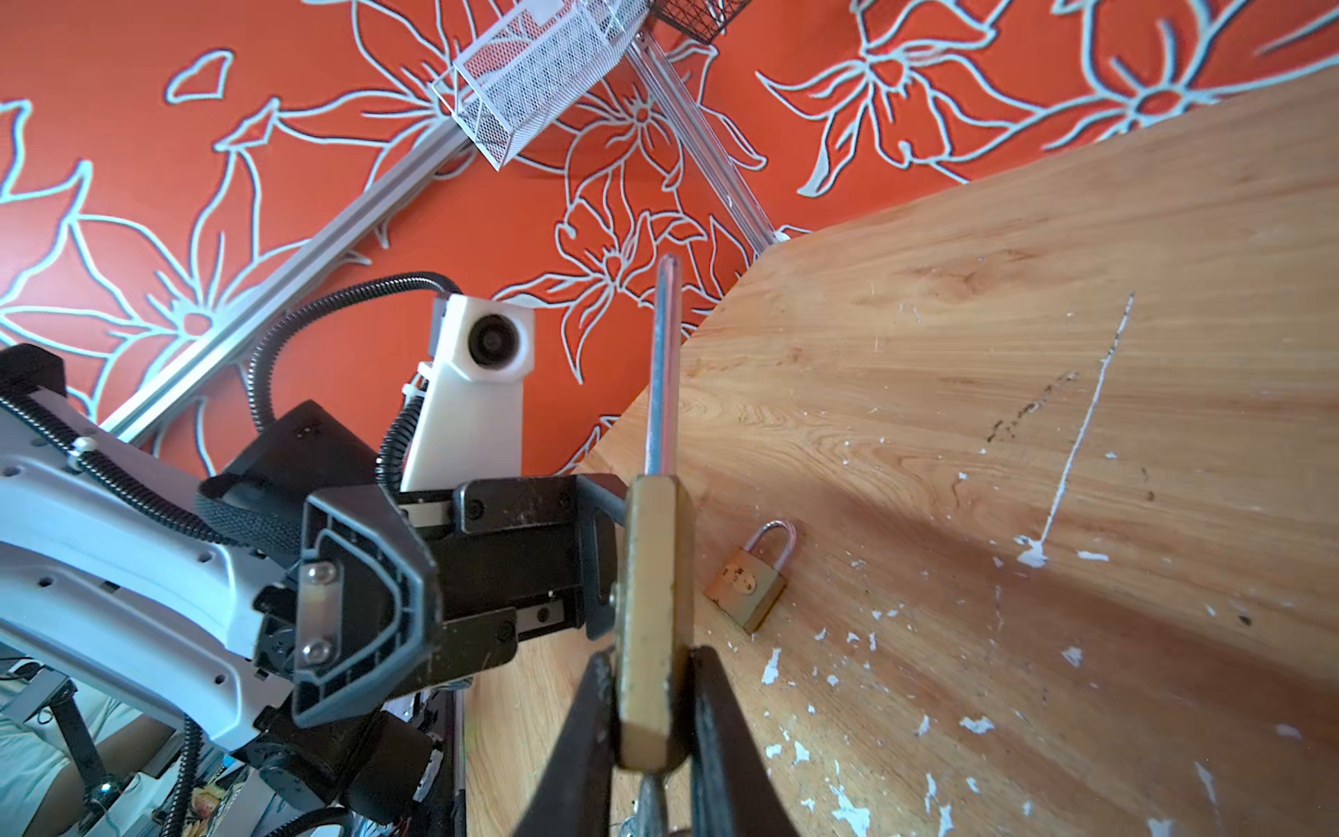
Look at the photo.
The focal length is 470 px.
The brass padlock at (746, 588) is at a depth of 0.300 meters.
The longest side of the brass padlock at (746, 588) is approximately 0.074 meters.
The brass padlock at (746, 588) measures 0.037 meters across.
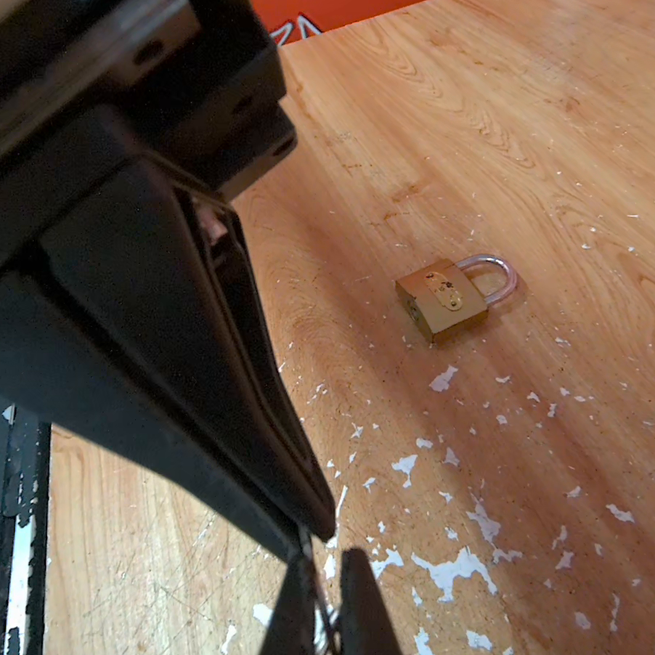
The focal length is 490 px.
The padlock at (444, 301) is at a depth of 0.301 meters.
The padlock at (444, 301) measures 0.046 meters across.
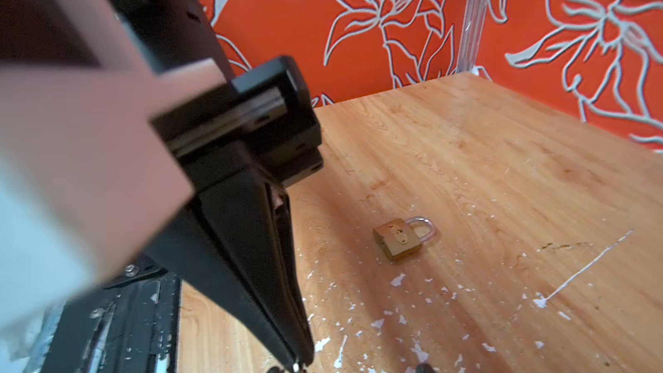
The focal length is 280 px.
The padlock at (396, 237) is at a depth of 0.333 meters.
